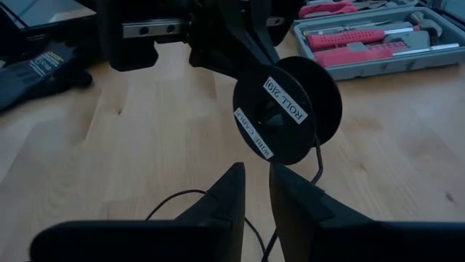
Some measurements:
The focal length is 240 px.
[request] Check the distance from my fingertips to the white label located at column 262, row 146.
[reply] About 57 mm.
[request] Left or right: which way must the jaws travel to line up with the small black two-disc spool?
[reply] Right.
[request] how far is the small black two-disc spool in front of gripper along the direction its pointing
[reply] About 41 mm.
